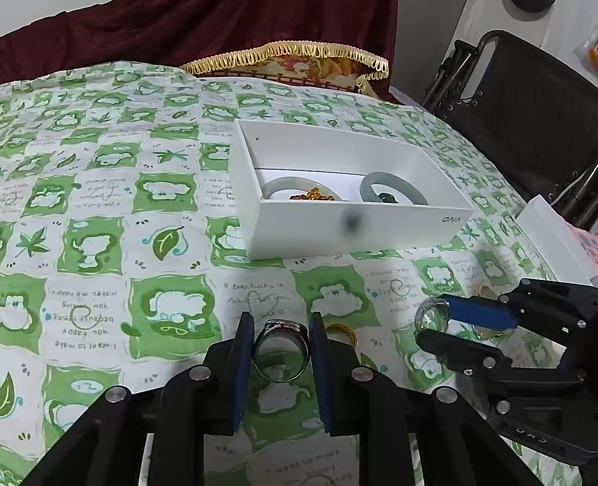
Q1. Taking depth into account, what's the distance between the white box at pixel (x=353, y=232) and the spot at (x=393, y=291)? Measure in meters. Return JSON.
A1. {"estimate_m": 0.048}

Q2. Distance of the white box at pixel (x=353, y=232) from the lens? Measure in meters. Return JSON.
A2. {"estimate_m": 0.172}

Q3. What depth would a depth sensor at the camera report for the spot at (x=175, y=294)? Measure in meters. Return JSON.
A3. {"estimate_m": 0.131}

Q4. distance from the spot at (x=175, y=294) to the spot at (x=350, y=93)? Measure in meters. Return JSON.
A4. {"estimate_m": 0.477}

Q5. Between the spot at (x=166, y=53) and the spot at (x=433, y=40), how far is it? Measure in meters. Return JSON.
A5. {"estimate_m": 0.846}

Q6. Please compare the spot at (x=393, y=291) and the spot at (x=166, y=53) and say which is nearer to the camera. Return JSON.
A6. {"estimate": "spot at (x=393, y=291)"}

